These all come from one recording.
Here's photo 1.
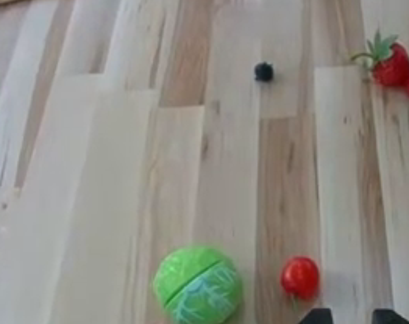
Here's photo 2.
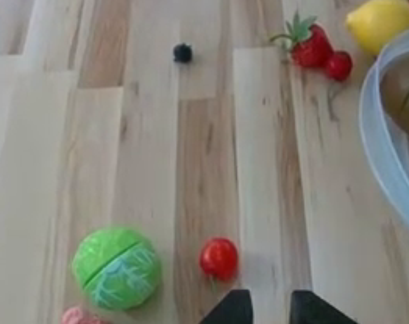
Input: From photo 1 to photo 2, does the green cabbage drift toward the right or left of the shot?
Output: left
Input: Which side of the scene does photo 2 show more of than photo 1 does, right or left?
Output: right
